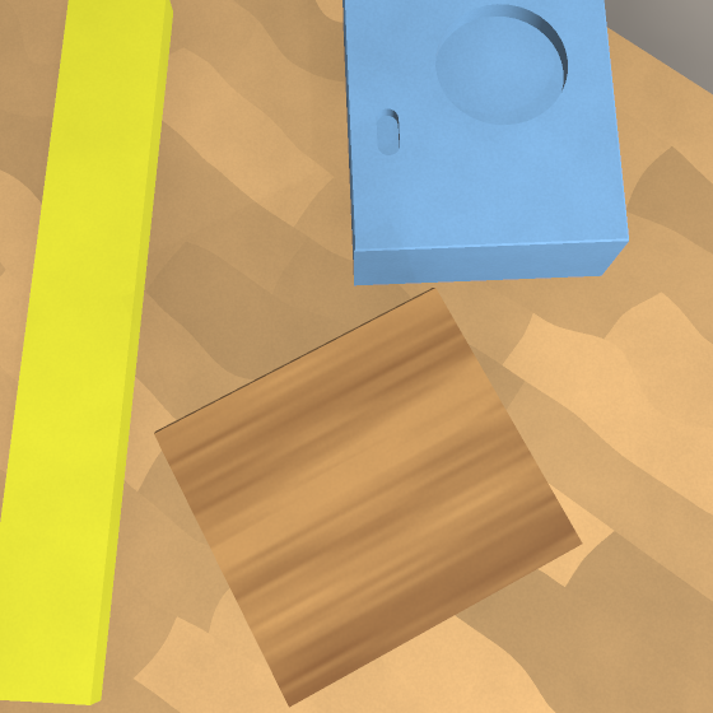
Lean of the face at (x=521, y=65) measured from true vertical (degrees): 90
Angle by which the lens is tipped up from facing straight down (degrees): 13
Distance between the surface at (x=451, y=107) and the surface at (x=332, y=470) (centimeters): 11
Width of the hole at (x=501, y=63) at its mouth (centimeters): 4
